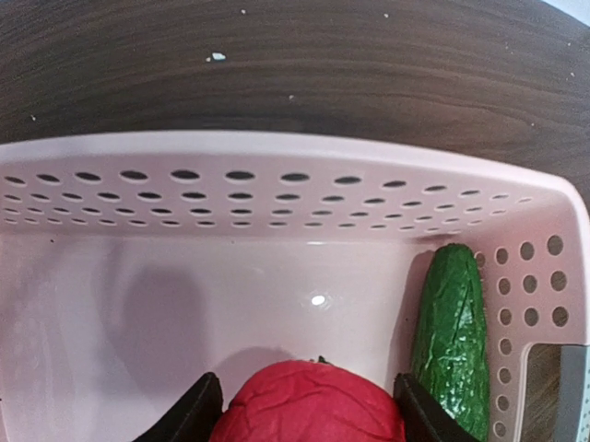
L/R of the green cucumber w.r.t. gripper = Right.
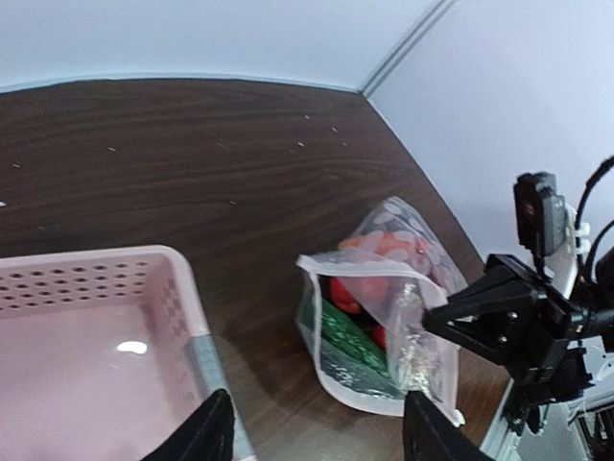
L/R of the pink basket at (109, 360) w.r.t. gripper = Left.
